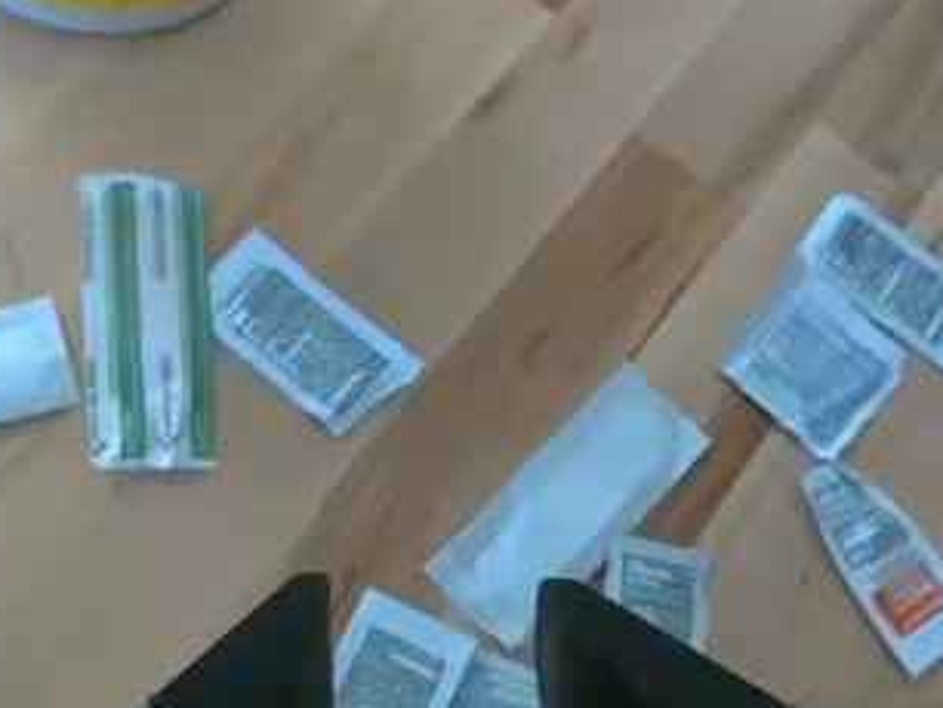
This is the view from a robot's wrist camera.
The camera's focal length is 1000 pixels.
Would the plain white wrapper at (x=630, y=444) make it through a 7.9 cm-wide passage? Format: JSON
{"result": true}
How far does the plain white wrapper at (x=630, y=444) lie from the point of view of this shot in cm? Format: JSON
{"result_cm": 28.8}
